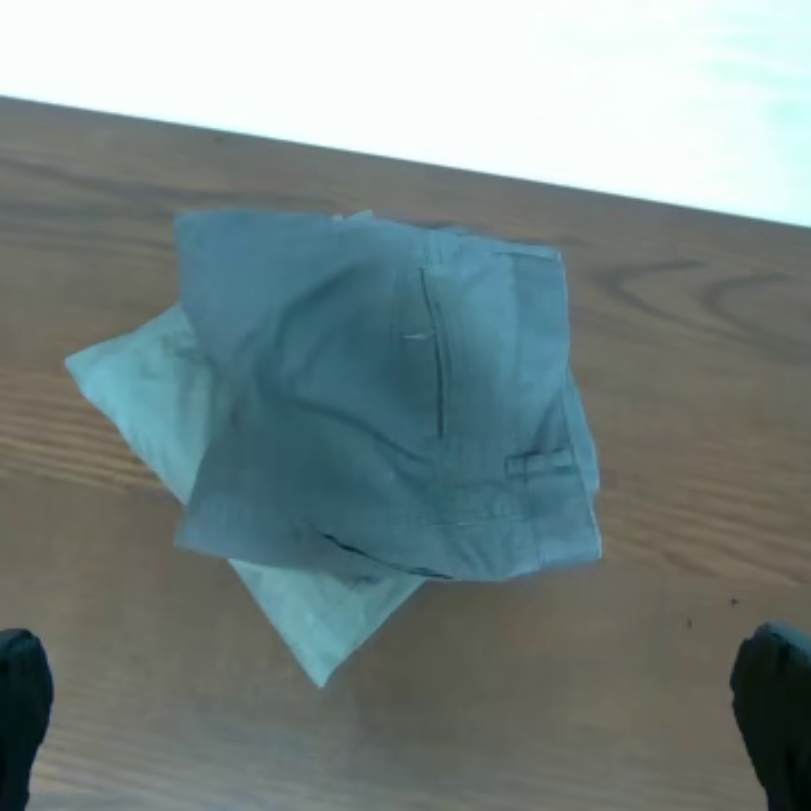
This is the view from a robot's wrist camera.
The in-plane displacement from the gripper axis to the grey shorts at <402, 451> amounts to 0.4 centimeters to the right and 14.5 centimeters down.
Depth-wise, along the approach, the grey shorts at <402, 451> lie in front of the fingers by 31.2 centimeters.
